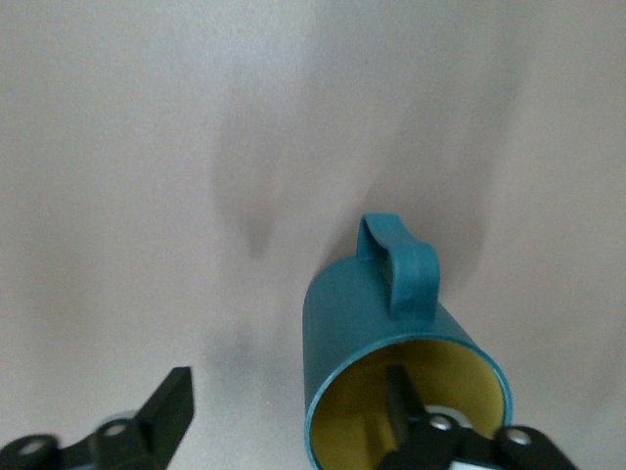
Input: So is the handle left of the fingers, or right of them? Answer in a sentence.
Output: Aligning the TCP with the handle requires a shift to the right.
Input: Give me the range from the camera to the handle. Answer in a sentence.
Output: Relative to the camera, the handle sits at a depth of 14.1cm.
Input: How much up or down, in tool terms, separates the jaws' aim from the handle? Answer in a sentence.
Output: Looking through the wrist camera, the vertical separation between the gripper's forward line and the handle is 5.3cm up.
